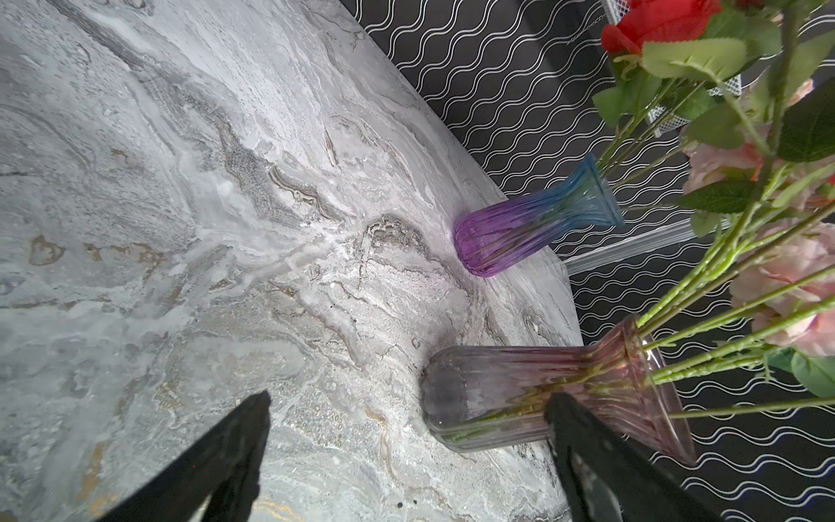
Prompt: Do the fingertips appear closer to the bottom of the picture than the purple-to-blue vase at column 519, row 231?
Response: yes

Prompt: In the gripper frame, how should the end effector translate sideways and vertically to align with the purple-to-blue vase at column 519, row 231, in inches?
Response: right by 6.4in / down by 3.5in

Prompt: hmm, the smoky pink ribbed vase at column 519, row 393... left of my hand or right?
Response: right

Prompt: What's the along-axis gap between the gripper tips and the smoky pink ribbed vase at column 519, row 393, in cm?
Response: 11.5cm

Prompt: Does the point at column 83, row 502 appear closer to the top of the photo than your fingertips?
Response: no

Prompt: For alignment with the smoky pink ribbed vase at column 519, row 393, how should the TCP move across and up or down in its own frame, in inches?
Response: right by 3.8in / down by 5.5in

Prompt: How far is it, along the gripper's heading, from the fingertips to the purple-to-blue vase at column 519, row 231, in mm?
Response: 339mm

